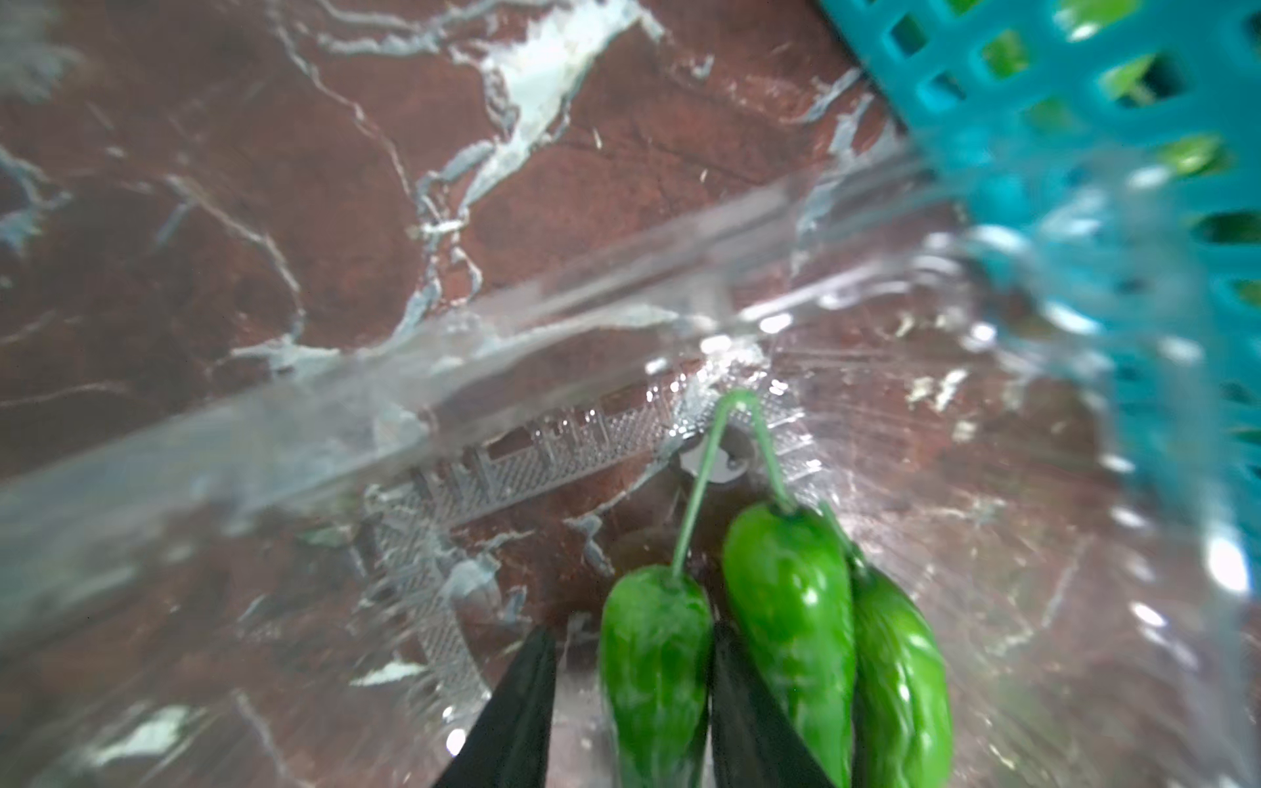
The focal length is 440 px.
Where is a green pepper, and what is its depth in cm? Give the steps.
Position in the image: (904, 753)
Opposite edges: (857, 675), (944, 674)
Size in the image = sqrt((944 - 857)**2 + (675 - 674)**2) = 87 px
Actual size ~ 1.6 cm
Depth = focal length * actual size / size in the image = 440 * 1.6 / 87 = 8.1 cm
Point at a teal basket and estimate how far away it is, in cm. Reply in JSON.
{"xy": [1013, 77], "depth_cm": 7.7}
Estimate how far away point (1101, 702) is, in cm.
11.9
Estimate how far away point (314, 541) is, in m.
0.09
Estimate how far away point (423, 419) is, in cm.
9.3
